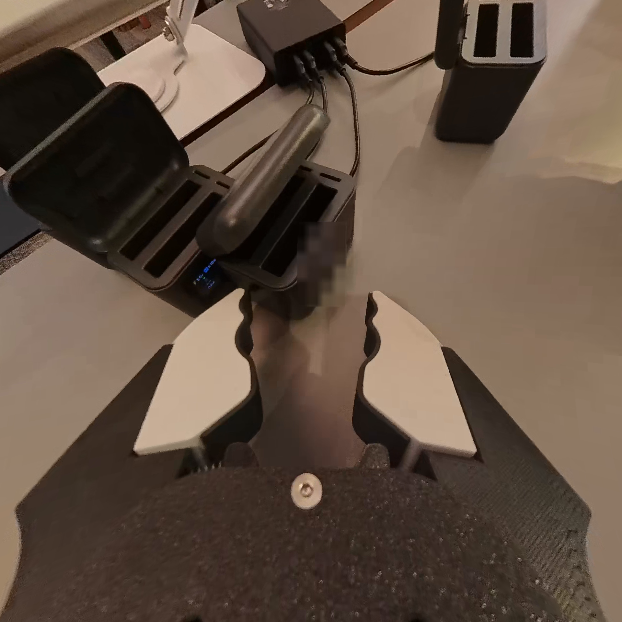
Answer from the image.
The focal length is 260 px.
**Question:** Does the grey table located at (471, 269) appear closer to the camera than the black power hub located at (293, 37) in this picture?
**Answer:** yes

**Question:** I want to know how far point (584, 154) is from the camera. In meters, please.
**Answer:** ~0.181 m

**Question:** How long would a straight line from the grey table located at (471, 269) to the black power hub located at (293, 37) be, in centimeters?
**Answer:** ~24.8 cm

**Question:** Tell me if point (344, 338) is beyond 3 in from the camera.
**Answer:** yes

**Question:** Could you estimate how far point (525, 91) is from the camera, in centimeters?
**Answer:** ~16.0 cm

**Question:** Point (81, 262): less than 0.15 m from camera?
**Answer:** no

